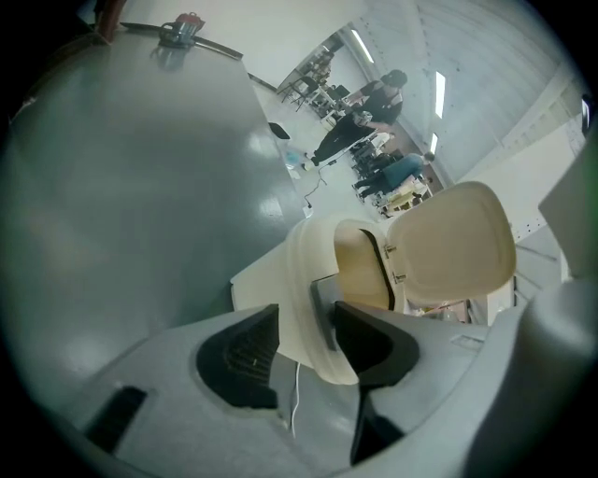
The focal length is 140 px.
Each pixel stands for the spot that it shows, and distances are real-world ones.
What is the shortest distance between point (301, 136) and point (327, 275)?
2617mm

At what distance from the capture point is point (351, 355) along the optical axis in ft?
0.253

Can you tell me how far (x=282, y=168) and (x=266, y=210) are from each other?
0.388m

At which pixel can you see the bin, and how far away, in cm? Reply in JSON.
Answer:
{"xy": [309, 271], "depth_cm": 12.8}

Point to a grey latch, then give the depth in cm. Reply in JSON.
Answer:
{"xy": [322, 317], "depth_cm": 11.9}

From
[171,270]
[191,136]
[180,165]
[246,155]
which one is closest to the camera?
[171,270]

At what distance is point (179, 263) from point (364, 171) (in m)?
4.552

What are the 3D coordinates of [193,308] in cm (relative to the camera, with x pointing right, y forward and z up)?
(-30.3, 31.7, -19.8)

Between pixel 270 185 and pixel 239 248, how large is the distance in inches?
15.60

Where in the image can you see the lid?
[459, 247]

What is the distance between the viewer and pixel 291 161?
150.9cm

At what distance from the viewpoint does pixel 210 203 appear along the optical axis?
458 mm

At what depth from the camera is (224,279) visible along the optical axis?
0.407 metres

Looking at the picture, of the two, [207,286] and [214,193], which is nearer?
[207,286]

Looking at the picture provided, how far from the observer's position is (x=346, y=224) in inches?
6.00

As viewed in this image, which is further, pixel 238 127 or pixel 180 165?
pixel 238 127

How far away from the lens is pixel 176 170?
39.5 centimetres

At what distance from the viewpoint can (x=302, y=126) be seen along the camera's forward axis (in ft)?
7.708

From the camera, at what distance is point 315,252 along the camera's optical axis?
5.25 inches

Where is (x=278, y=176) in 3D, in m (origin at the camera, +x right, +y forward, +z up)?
(-0.134, 0.785, 0.362)
